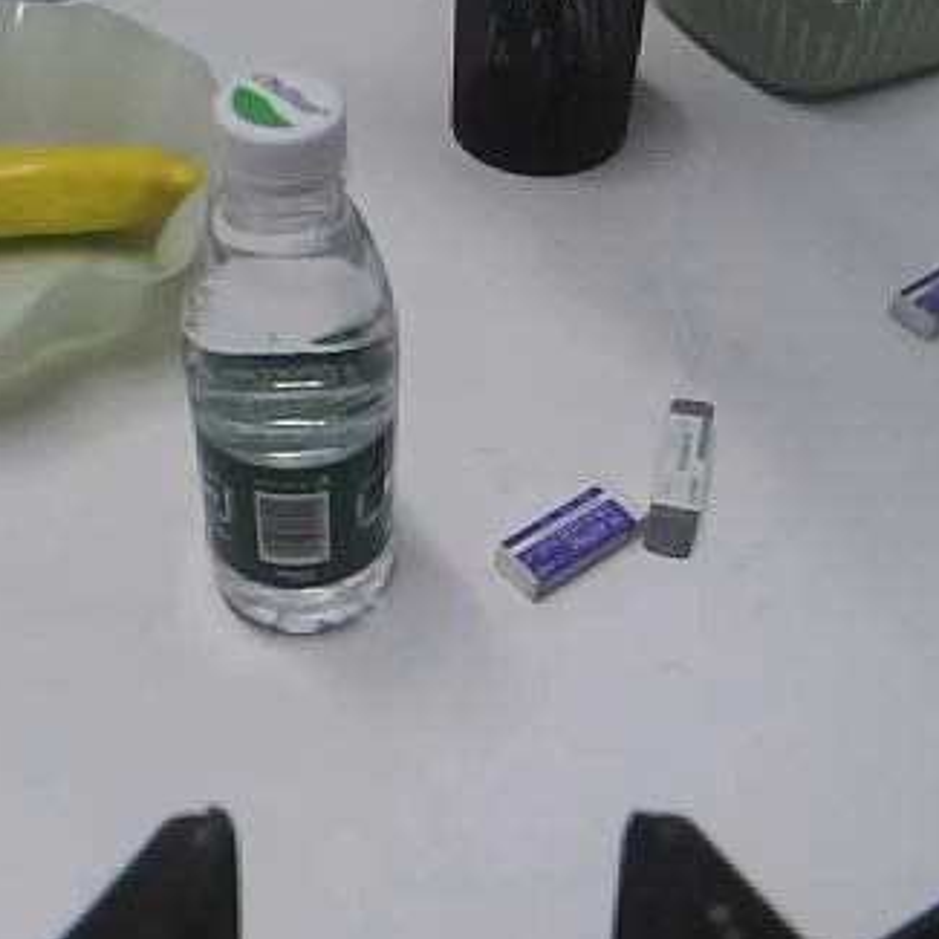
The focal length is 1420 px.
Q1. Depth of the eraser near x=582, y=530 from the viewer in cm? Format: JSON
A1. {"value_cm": 45.8}

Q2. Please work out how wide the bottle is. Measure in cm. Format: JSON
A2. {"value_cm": 5.5}

